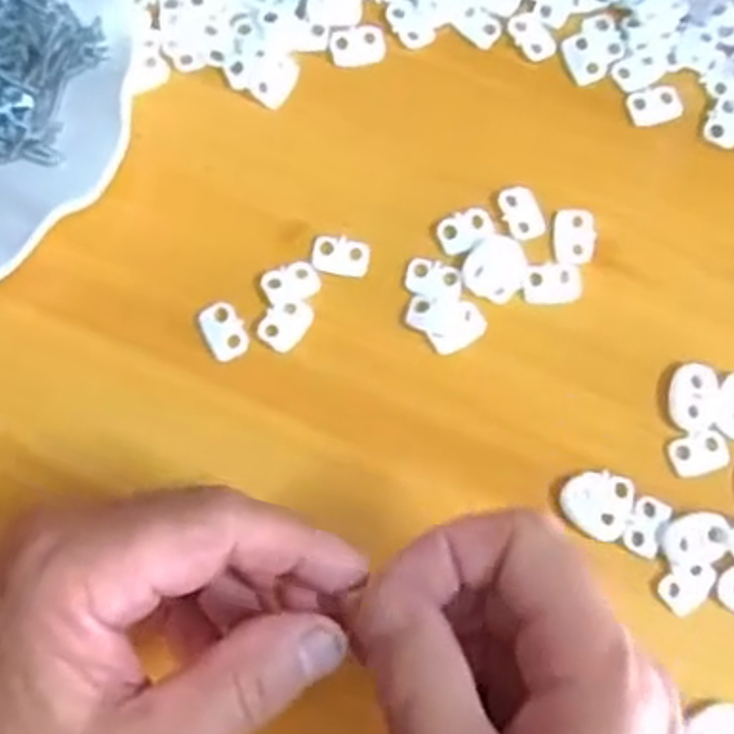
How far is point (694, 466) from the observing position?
1.242ft

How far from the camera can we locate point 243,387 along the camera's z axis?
0.381 meters

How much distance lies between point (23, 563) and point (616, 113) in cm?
25.8

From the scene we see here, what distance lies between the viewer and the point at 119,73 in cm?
37.4

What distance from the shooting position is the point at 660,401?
1.256 ft

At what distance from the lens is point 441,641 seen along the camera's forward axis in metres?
0.290

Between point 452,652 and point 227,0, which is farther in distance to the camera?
point 227,0

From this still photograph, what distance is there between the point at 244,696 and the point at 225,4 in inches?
9.60

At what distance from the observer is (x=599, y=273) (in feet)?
1.284

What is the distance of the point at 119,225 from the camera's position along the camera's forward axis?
1.295 feet

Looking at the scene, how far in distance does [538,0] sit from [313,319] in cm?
14.6

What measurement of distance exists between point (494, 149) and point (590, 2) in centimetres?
6.7

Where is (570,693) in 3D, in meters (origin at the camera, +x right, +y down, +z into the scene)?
(0.048, 0.077, 0.277)

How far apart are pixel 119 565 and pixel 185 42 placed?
20.3 cm

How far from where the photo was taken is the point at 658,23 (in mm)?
413

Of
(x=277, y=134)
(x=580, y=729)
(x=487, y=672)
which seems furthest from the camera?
(x=277, y=134)

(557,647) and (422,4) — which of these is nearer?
(557,647)

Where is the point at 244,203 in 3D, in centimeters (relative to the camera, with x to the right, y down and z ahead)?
(-4.3, -5.7, 39.2)

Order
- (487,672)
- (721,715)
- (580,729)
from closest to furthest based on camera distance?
1. (580,729)
2. (487,672)
3. (721,715)

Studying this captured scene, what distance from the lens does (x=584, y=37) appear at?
412 millimetres

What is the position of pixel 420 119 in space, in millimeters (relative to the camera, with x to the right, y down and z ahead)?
(19, -88, 404)

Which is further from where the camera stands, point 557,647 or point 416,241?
point 416,241

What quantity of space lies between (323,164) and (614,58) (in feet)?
0.371
